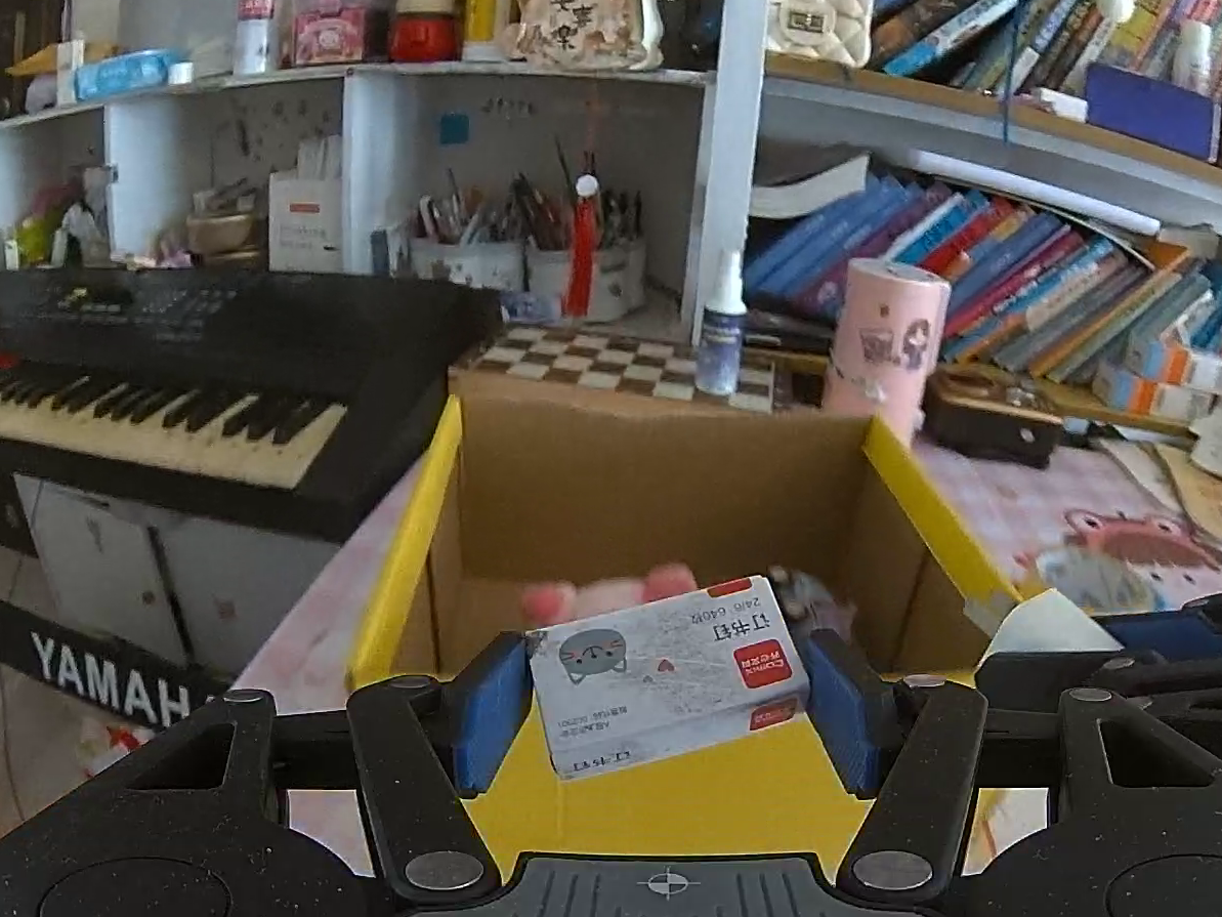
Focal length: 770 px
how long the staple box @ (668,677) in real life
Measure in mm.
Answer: approximately 48 millimetres
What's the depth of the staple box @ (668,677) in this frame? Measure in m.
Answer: approximately 0.135 metres
